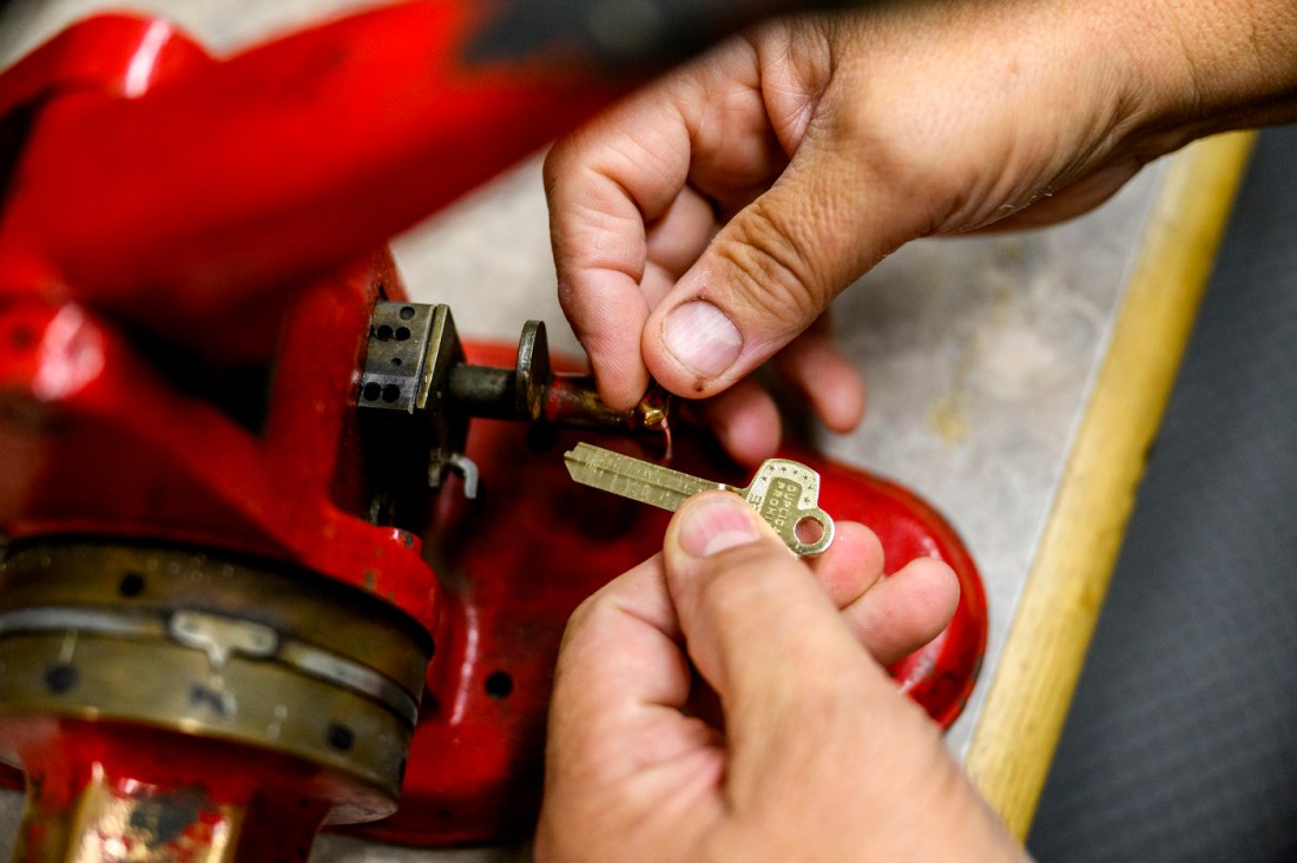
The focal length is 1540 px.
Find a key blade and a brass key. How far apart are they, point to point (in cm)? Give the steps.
Key blade: pixel (633, 476), depth ≈ 30.0 cm
Brass key: pixel (672, 488), depth ≈ 29.8 cm
Difference across the image ≈ 0.8 cm
Depth difference = 30.0 - 29.8 = 0.2 cm
Straight-line distance = sqrt(difference across the image^2 + depth difference^2) = sqrt(0.8^2 + 0.2^2) = 0.8 cm
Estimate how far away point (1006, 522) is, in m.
0.376
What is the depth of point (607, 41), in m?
0.211
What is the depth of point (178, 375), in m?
0.245
